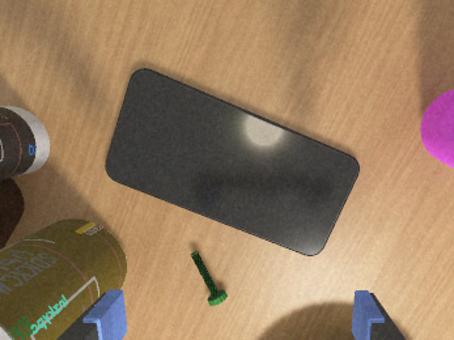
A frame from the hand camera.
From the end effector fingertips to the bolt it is 11.5 centimeters.
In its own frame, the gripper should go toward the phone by 1.4 centimeters left and 4.8 centimeters up.
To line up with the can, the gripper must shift left.
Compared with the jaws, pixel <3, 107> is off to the left.
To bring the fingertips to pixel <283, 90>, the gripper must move 2.3 centimeters right, 9.4 centimeters up and 11.3 centimeters forward.
